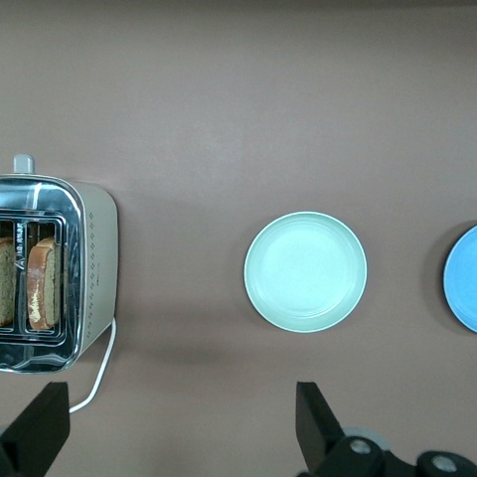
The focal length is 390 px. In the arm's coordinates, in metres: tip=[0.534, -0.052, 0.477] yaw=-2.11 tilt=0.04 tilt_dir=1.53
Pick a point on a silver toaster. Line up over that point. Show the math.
Silver toaster: pixel (96, 269)
Going straight down, the gripper lands at: (212, 248)
Offset right in the image ≈ -0.155 m
Offset up in the image ≈ -0.011 m
Image right, in the arm's axes = (cos(yaw), sin(yaw)) = (cos(-2.11), sin(-2.11)) = (-0.513, -0.858)
Image up, in the arm's axes = (-sin(yaw), cos(yaw)) = (0.858, -0.513)
Move = offset right × image right + offset up × image up = -0.155 × (-0.513, -0.858) + (-0.011) × (0.858, -0.513) = (0.070, 0.139) m
New position = tip + move = (0.534, -0.052) + (0.070, 0.139) = (0.604, 0.087) m
Distance to move = √(0.070² + 0.139²) = 0.156 m
Already lined up (within 0.02 m)? 0.156 ≥ 0.02, so no
